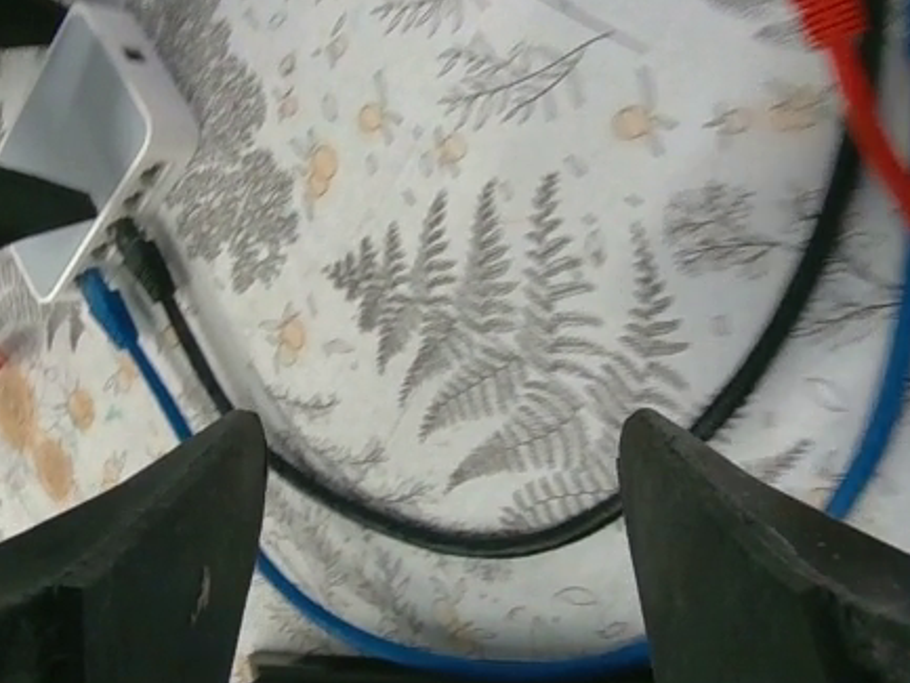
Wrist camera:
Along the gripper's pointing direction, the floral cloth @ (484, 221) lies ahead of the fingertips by 11.0 centimeters.
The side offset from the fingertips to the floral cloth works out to 1.2 centimeters right.
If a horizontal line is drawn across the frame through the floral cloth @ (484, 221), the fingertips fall below it.
